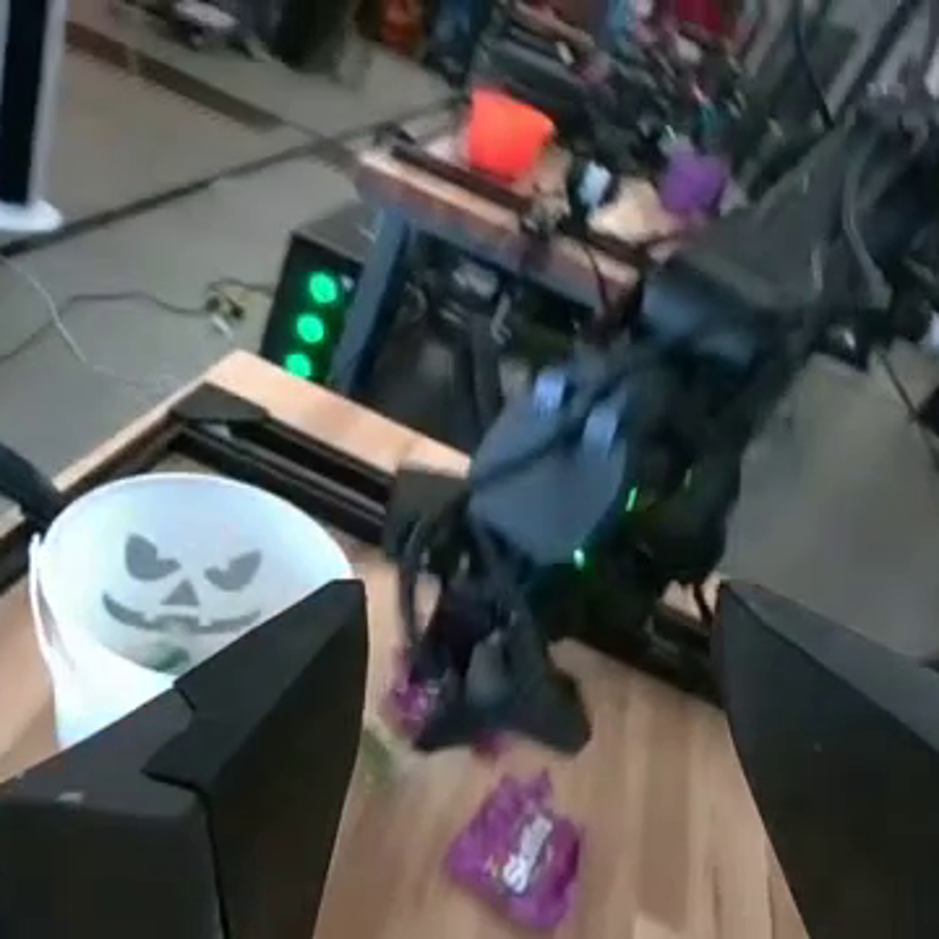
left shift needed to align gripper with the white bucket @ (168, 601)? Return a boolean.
True
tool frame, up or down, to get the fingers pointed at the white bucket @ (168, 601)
Go down.
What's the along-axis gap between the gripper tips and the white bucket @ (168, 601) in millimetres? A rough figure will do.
The white bucket @ (168, 601): 286 mm.
